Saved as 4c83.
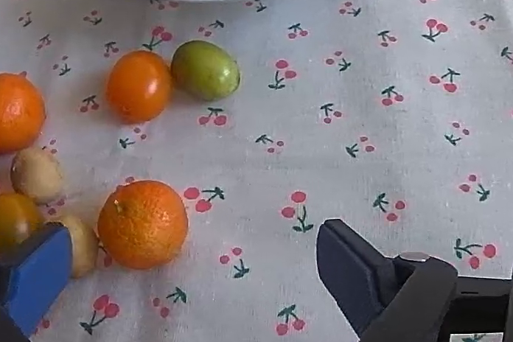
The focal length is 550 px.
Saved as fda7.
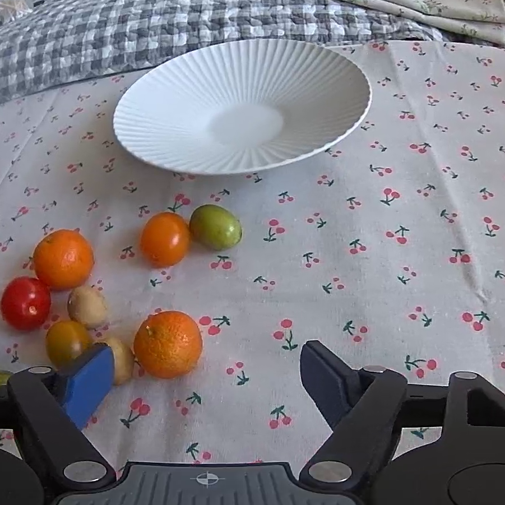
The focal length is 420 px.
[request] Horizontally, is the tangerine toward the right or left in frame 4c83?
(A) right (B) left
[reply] B
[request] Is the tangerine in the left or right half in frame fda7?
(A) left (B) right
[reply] A
